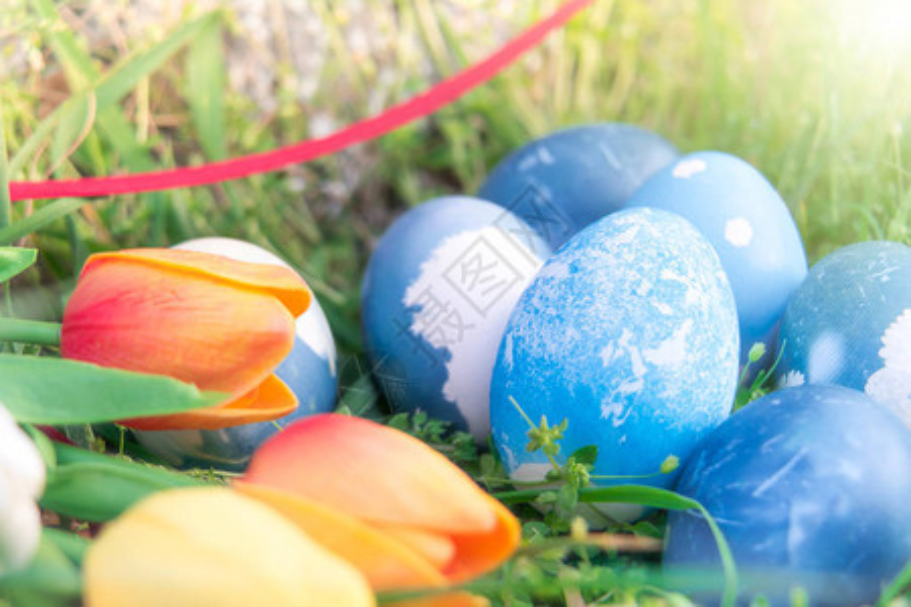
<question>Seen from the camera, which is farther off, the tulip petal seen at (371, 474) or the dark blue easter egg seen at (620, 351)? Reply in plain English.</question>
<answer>Seen from the camera, of the tulip petal seen at (371, 474) and the dark blue easter egg seen at (620, 351) the further one is the dark blue easter egg.</answer>
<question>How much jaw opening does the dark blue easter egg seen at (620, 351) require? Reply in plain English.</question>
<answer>The dark blue easter egg seen at (620, 351) has a width of 0.048 m.</answer>
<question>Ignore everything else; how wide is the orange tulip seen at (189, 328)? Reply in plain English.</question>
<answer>In reality, the orange tulip seen at (189, 328) is 0.040 m wide.</answer>
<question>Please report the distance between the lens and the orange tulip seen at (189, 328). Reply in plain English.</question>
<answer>The orange tulip seen at (189, 328) lies at roughly 0.229 m from the camera.</answer>
